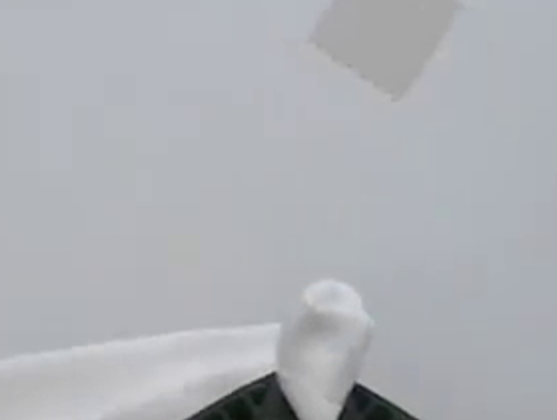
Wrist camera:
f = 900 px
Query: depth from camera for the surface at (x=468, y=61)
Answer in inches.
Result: About 17.5 inches.
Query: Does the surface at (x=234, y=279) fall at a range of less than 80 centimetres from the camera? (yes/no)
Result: yes
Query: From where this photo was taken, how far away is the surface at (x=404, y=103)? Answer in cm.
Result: Somewhere near 45.4 centimetres.
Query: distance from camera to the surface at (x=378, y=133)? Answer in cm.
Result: Approximately 46.1 centimetres.
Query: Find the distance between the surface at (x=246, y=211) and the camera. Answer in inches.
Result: It's roughly 19.1 inches from the lens.
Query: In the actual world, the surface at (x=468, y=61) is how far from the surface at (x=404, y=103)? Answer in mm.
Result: Approximately 38 millimetres.
